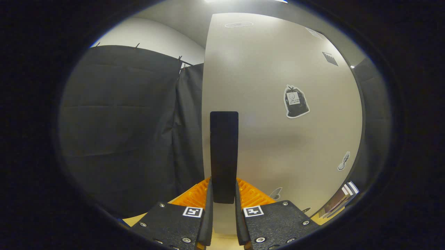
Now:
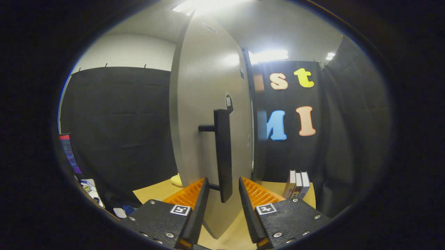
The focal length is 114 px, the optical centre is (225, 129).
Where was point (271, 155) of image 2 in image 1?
hidden
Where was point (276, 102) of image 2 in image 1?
hidden
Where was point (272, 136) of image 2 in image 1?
hidden
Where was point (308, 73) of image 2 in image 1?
hidden
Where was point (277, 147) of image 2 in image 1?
hidden
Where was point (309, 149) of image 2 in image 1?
hidden
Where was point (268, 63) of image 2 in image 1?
hidden
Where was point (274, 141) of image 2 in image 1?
hidden
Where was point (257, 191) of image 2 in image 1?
on the gripper
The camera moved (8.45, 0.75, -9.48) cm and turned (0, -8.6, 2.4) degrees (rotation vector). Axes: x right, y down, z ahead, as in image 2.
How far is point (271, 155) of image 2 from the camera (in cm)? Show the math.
Same point in image 1: hidden, so can't triangulate
Estimated depth ≈ 89.0 cm
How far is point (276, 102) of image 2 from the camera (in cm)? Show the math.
Same point in image 1: hidden, so can't triangulate
Estimated depth ≈ 90.9 cm
